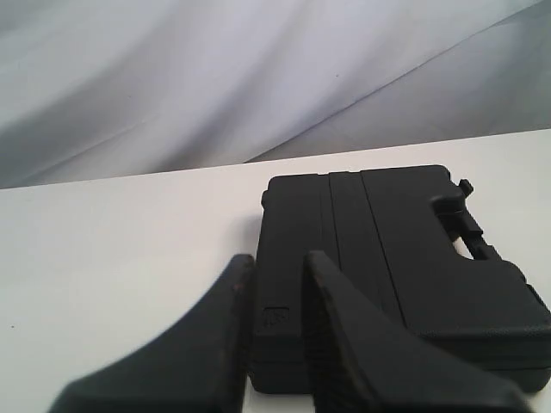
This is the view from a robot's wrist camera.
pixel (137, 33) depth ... 33 inches
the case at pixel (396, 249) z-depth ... 14 inches
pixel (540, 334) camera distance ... 11 inches
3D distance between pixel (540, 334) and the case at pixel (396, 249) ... 5 inches
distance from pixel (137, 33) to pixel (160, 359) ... 35 inches
